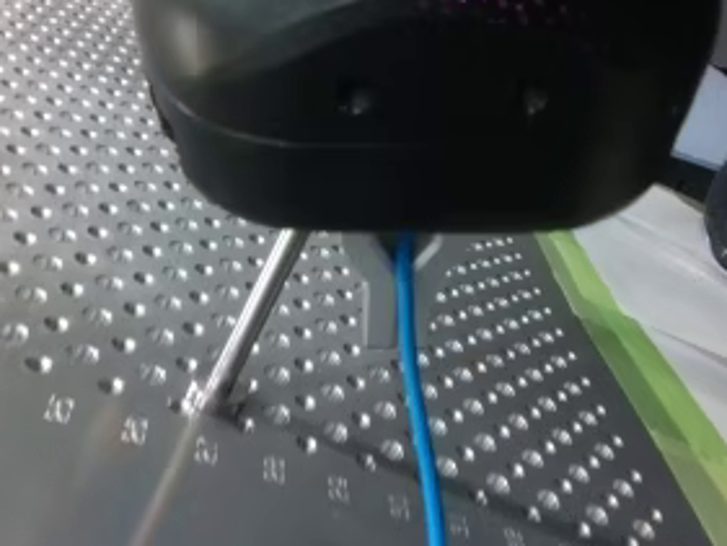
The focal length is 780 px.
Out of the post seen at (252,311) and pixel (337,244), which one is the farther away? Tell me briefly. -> It would be pixel (337,244).
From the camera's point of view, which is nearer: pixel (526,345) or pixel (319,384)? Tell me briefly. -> Should be pixel (319,384).
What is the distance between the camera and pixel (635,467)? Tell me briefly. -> About 31.6 cm from the camera.
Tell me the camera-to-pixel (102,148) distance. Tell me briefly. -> Around 34.1 cm.
